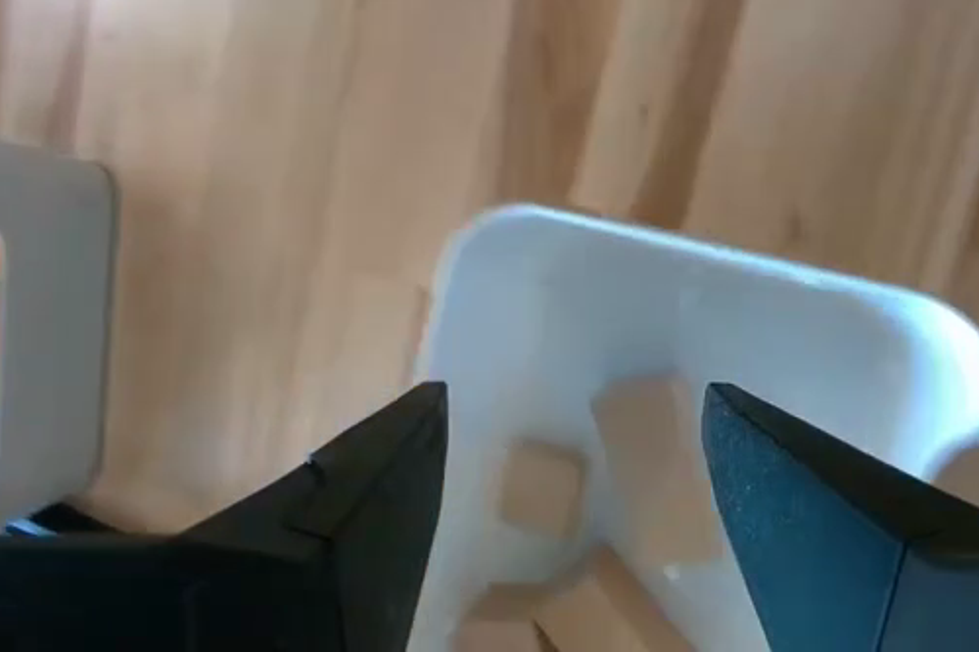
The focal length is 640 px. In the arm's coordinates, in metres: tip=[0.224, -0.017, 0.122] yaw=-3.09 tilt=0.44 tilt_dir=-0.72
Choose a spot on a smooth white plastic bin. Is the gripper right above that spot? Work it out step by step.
Smooth white plastic bin: at (586, 300)
Spot straight below the gripper: (670, 339)
Error right in the picture ~ -0.033 m
Error up in the picture ~ 0.015 m
Picture right, in the arm's axes = (cos(yaw), sin(yaw)) = (cos(-3.09), sin(-3.09)) = (-0.999, -0.052)
Picture up, in the arm's axes = (-sin(yaw), cos(yaw)) = (0.052, -0.999)
Move = error right * picture right + error up * picture up = -0.033 * (-0.999, -0.052) + 0.015 * (0.052, -0.999) = (0.034, -0.013) m
Target = tip + move = (0.224, -0.017) + (0.034, -0.013) = (0.258, -0.030) m
Distance to move = sqrt(0.034**2 + (-0.013)**2) = 0.036 m
Lined up (within 0.02 m)? 0.036 >= 0.02, so no
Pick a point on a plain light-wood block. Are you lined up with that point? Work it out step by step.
Plain light-wood block: at (543, 482)
Spot straight below the gripper: (670, 339)
Error right in the picture ~ -0.051 m
Error up in the picture ~ -0.060 m
Picture right, in the arm's axes = (cos(yaw), sin(yaw)) = (cos(-3.09), sin(-3.09)) = (-0.999, -0.052)
Picture up, in the arm's axes = (-sin(yaw), cos(yaw)) = (0.052, -0.999)
Move = error right * picture right + error up * picture up = -0.051 * (-0.999, -0.052) + (-0.060) * (0.052, -0.999) = (0.048, 0.063) m
Target = tip + move = (0.224, -0.017) + (0.048, 0.063) = (0.272, 0.046) m
Distance to move = sqrt(0.048**2 + 0.063**2) = 0.079 m
Lined up (within 0.02 m)? 0.079 >= 0.02, so no
